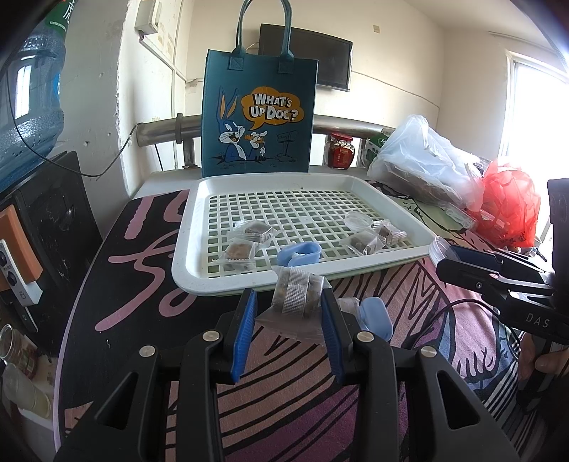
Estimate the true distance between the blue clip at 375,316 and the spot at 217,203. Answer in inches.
Roughly 10.7 inches.

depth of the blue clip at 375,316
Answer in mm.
Roughly 157 millimetres.

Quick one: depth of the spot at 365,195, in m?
Roughly 0.384 metres.

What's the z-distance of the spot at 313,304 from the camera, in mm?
Roughly 110 millimetres.

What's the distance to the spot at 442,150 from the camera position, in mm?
Roughly 404 millimetres.

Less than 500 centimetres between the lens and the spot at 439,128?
Yes.

